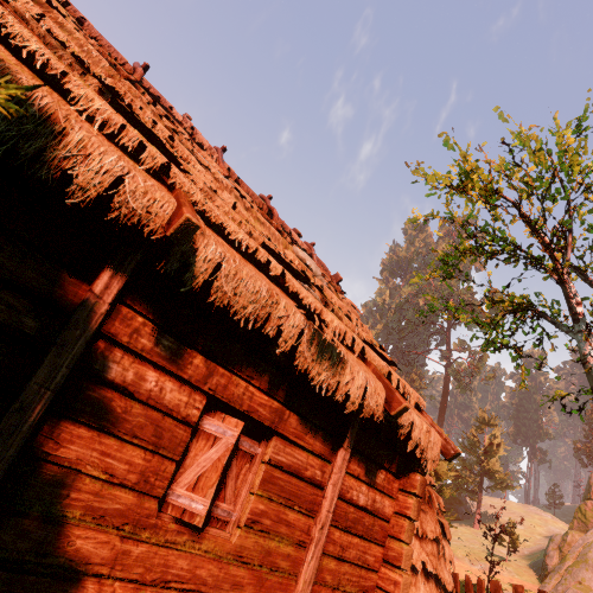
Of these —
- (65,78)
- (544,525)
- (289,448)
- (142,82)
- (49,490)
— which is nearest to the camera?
(49,490)

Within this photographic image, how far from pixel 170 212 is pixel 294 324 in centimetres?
195

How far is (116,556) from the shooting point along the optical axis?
10.7ft

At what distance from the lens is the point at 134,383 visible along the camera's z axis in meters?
3.53

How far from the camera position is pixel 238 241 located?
15.9 ft

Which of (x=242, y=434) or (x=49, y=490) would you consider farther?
(x=242, y=434)

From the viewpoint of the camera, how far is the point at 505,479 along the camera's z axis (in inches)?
2138

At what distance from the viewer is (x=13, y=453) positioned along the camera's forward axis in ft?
8.96

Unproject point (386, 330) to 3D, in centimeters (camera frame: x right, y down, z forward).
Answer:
(1838, 724, 8020)

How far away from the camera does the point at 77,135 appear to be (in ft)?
9.94

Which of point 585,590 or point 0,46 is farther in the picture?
point 585,590

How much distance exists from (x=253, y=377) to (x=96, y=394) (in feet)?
5.89

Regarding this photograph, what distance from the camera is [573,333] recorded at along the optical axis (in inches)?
450

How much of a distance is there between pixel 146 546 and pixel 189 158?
16.5 ft

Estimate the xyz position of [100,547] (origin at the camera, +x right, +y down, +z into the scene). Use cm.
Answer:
(-174, 222, 316)

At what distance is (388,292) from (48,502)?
3197 inches

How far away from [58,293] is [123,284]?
1.78 feet

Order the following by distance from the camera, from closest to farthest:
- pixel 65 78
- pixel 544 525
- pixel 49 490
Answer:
pixel 49 490 < pixel 65 78 < pixel 544 525

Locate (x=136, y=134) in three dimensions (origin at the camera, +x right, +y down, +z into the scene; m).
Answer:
(-1.66, -1.66, 3.90)

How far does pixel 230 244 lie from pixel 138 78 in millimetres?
4639

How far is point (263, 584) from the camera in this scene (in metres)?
4.36

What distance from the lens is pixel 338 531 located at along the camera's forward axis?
537cm

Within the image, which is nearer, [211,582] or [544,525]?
[211,582]
